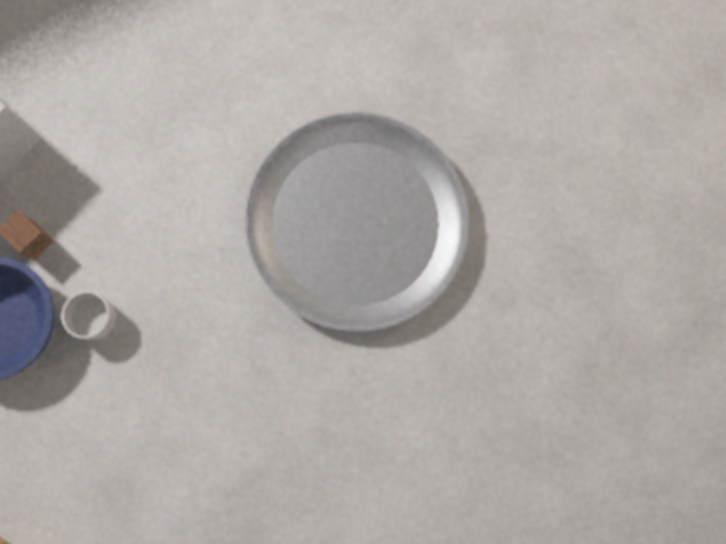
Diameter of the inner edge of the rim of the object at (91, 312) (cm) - 3.1 cm
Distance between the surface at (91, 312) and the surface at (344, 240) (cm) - 19.4 cm
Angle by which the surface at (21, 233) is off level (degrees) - 0°
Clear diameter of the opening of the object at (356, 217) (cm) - 16.5 cm
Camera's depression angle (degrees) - 80°
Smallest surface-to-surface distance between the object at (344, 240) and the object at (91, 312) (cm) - 10.7 cm
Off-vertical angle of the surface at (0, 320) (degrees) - 90°
